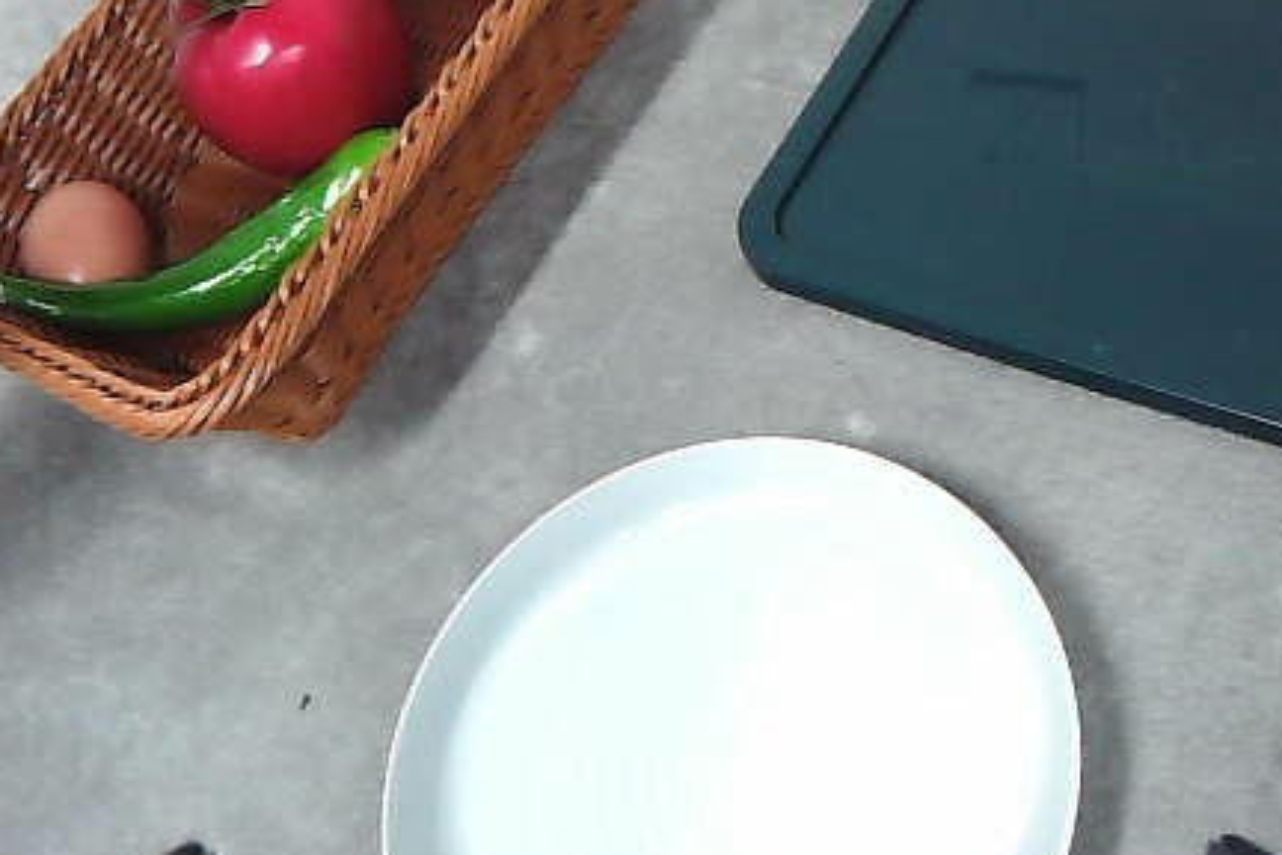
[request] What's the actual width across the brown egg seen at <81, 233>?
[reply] 4.3 centimetres
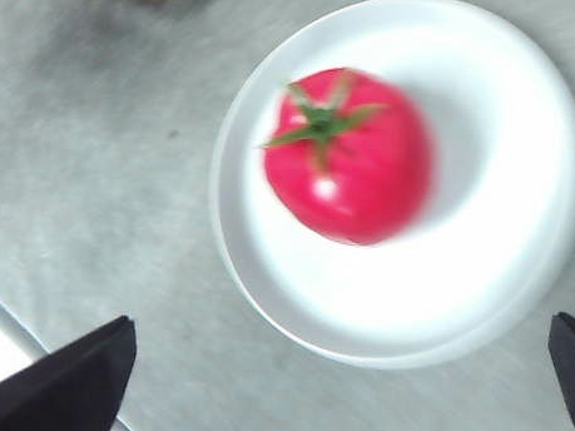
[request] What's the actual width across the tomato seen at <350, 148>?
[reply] 7.1 centimetres
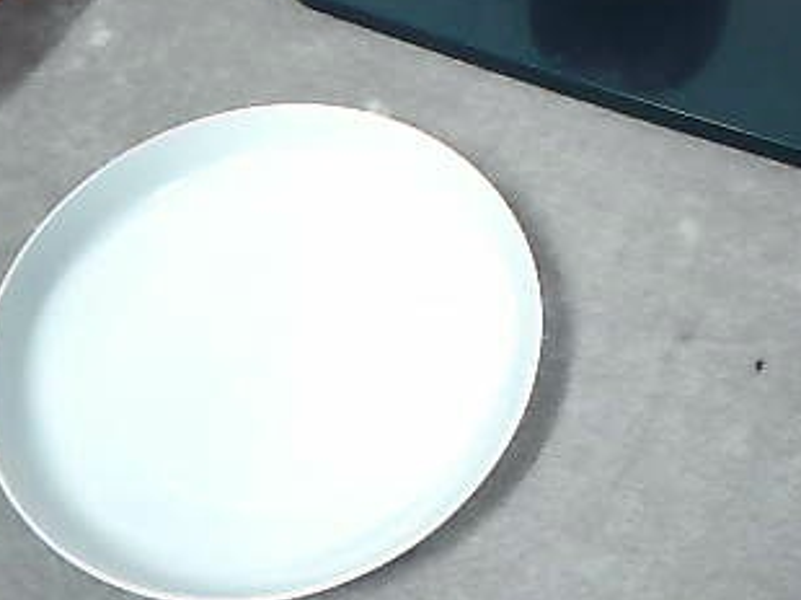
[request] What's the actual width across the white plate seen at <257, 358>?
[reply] 18.5 centimetres
